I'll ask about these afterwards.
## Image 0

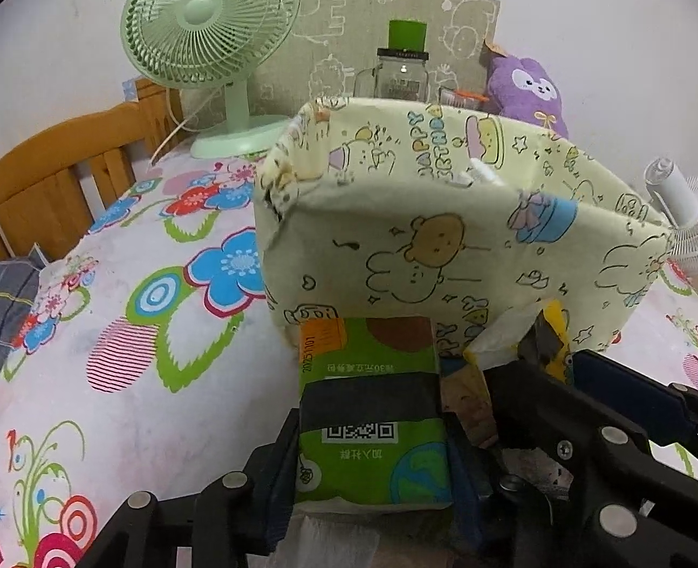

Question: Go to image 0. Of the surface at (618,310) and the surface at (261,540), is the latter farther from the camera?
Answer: no

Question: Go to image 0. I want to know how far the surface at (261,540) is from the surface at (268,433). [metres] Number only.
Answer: 0.084

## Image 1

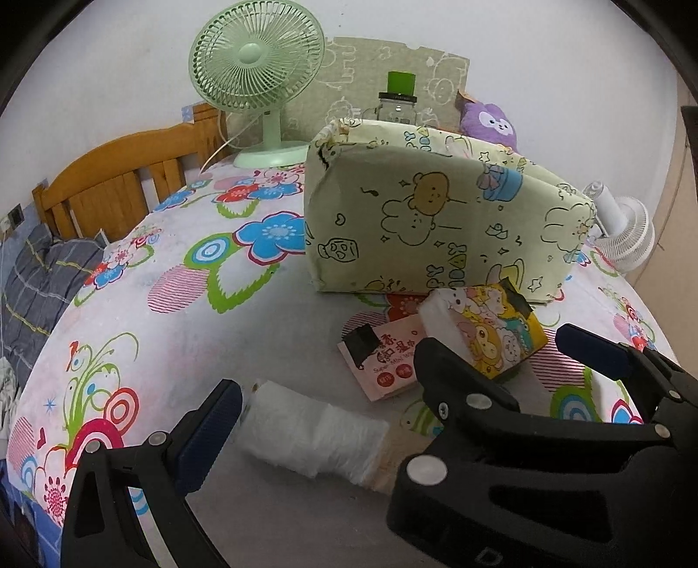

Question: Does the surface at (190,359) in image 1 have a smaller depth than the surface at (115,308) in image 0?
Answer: yes

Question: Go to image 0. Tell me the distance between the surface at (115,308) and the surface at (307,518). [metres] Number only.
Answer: 0.197

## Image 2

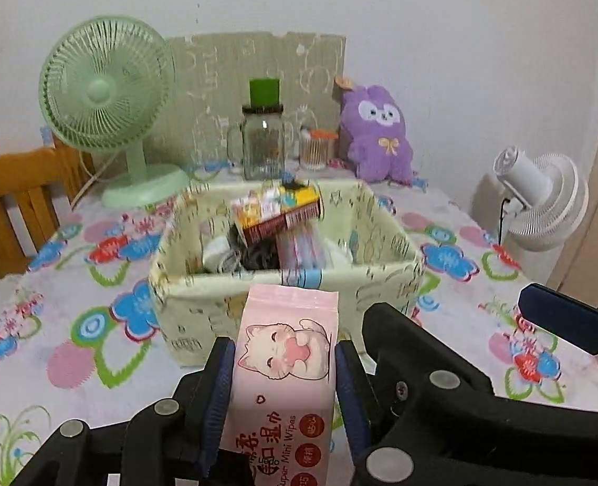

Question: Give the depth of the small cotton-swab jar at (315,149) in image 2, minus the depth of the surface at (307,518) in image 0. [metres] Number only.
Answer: 0.520

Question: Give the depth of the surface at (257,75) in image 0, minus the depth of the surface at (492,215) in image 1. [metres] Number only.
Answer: 0.362

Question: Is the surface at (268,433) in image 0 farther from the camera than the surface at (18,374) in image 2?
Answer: no

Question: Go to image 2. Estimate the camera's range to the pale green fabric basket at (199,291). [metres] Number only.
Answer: 0.193

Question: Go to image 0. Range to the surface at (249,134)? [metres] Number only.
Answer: 0.420

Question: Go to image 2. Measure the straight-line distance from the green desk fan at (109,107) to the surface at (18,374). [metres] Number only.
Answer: 0.359

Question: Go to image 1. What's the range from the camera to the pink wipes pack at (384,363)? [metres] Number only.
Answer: 0.135

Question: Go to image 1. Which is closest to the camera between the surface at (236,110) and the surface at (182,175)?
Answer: surface at (236,110)

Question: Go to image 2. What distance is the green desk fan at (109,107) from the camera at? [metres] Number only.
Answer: 0.368

